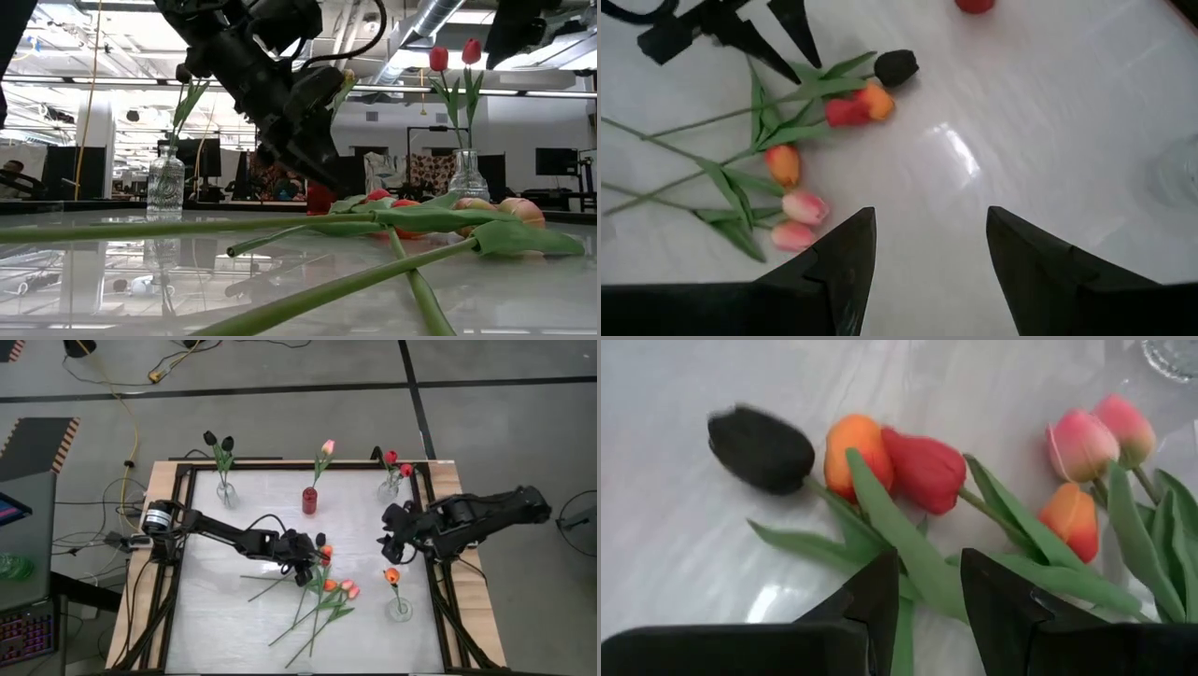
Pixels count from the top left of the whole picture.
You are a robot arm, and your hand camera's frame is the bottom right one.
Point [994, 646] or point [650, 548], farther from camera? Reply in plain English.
That would be point [650, 548].

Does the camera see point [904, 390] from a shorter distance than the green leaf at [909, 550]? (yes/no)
no

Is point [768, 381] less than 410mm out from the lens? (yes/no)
yes

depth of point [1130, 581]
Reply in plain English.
That's 177mm.

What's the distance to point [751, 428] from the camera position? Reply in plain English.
Depth: 137mm.

